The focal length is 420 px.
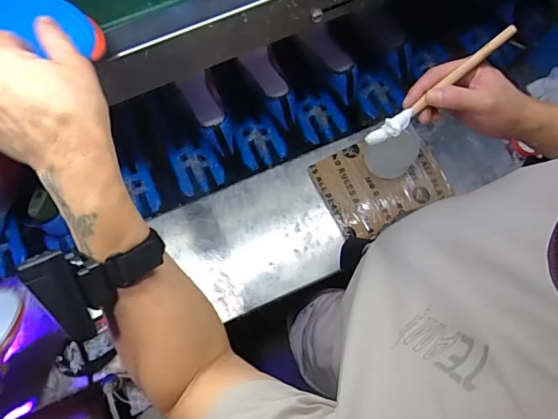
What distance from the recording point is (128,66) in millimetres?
497

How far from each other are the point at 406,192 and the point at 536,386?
2.237ft

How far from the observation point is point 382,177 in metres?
0.851

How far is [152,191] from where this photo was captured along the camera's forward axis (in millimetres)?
904

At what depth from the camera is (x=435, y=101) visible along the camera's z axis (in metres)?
0.463

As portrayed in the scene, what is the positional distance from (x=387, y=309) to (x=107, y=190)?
0.245 meters

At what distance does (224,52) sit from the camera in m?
0.547

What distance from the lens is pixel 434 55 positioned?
0.974 meters

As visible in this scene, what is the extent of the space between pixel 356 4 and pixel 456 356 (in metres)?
0.495

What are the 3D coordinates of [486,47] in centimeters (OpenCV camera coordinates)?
(22.1, -17.2, 44.9)

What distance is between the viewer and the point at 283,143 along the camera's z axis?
929 mm

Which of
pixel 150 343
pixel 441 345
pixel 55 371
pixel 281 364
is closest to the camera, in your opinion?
pixel 441 345

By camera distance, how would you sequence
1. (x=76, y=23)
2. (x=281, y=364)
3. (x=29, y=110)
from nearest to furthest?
(x=29, y=110), (x=76, y=23), (x=281, y=364)

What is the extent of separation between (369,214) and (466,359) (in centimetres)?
60.2

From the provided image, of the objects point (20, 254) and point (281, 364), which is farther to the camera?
point (281, 364)

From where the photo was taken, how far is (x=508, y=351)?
8.27 inches

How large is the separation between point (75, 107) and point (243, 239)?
543 millimetres

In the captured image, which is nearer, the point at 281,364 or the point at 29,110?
the point at 29,110

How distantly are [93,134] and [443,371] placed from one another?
0.285 meters

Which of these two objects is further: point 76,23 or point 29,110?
point 76,23

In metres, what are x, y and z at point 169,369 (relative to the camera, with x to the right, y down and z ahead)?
(-0.090, 0.132, 0.349)

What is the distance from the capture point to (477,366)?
0.219 meters

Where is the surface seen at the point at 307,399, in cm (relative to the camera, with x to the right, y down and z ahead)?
(1.9, 12.8, 28.5)
